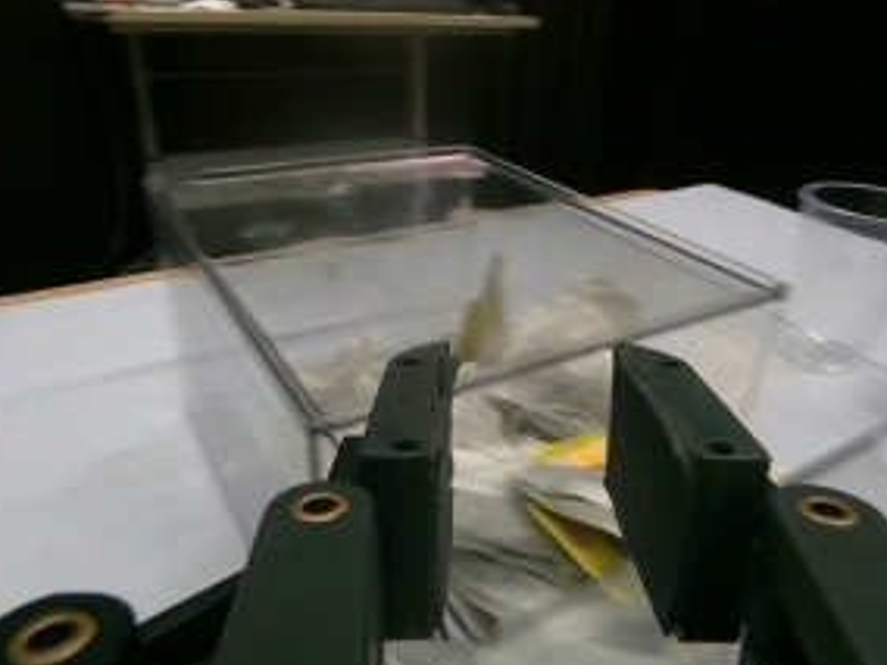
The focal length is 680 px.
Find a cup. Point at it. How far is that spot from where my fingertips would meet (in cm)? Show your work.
Where the fingertips would meet: at (523, 407), depth ≈ 11.4 cm
Cup: at (872, 226), depth ≈ 33.8 cm
Ahead = object depth - fingertip depth = 33.8 - 11.4 = 22.4 cm
Right of the fingertips ≈ 19.4 cm
Down from the fingertips ≈ -7.6 cm
Distance = sqrt(ahead^2 + right^2 + down^2) = sqrt(22.4^2 + 19.4^2 + (-7.6)^2) = 30.6 cm
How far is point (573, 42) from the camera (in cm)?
173.0
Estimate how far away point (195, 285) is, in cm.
22.5
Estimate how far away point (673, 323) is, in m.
0.186
